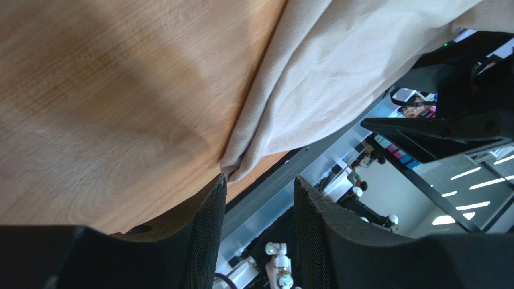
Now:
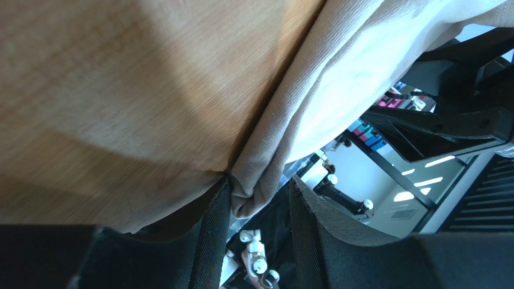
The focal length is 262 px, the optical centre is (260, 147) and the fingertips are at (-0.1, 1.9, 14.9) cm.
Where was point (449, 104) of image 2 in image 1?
[451, 108]
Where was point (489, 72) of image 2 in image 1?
[482, 69]
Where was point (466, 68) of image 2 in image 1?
[460, 67]
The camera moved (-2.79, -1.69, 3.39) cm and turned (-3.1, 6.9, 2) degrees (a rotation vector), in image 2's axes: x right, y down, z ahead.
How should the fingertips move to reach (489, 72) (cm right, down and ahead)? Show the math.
In image 1: (482, 69)
Lens distortion: small
Corrected for the turn = (482, 69) rotated by (3.1, -6.9, -2) degrees = (433, 54)
Disparity in x = 433 - 489 = -56 px
Pixels from centre = 433 - 260 = 173 px
Depth = (focal length * move right - pixels from centre * move ahead) / disparity = (262 * (-2.79) - 173 * 3.39) / (-56) = (-730.98 - 586.47) / (-56) = -1317.45 / (-56) = 23.5 cm
Right of the camera ≈ 20.8 cm
Down from the camera ≈ -6.8 cm
Offset = (right, down, depth) - fingertips = (20.8, -6.8, 23.5) - (-0.1, 1.9, 14.9) = (20.9, -8.7, 8.6) cm
Between the fingers? no
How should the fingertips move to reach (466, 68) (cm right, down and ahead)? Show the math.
In image 1: (460, 67)
Lens distortion: small
Corrected for the turn = (460, 67) rotated by (3.1, -6.9, -2) degrees = (414, 52)
Disparity in x = 414 - 466 = -52 px
Pixels from centre = 414 - 260 = 154 px
Depth = (focal length * move right - pixels from centre * move ahead) / disparity = (262 * (-2.79) - 154 * 3.39) / (-52) = (-730.98 - 522.06) / (-52) = -1253.04 / (-52) = 24.1 cm
Right of the camera ≈ 19.2 cm
Down from the camera ≈ -7.4 cm
Offset = (right, down, depth) - fingertips = (19.2, -7.4, 24.1) - (-0.1, 1.9, 14.9) = (19.3, -9.3, 9.2) cm
Between the fingers? no
